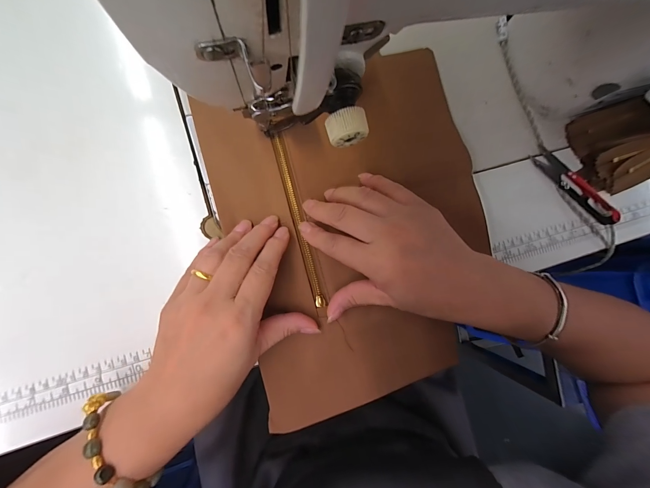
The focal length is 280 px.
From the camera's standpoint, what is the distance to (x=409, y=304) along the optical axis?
0.212m

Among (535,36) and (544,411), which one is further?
(544,411)

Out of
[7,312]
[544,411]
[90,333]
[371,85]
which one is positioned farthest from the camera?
[544,411]

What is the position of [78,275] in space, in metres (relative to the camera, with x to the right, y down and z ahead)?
(-0.376, 0.047, 0.426)

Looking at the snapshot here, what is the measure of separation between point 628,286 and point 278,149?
0.540m

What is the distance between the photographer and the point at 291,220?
0.834 feet

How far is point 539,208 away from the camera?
284 millimetres

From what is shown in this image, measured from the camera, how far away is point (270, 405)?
242 mm

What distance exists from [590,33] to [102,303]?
667mm

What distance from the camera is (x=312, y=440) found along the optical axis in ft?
1.158

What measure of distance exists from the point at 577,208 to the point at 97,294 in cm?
65.1

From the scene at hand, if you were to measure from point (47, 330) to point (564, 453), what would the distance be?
988mm

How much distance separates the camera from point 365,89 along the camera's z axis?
10.65 inches

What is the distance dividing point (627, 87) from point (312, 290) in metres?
0.336

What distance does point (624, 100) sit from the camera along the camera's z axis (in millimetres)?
271

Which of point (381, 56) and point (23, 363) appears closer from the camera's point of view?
point (381, 56)

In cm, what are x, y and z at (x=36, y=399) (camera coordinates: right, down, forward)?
(-23.2, 12.5, 22.5)

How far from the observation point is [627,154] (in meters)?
0.275

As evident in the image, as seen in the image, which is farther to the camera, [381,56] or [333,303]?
[381,56]

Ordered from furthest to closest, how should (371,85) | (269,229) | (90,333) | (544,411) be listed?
(544,411) → (90,333) → (371,85) → (269,229)

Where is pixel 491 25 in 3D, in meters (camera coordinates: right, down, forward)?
(0.171, -0.225, 0.287)

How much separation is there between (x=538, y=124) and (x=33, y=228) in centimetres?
63.0

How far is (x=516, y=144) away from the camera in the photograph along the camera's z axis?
28.2cm
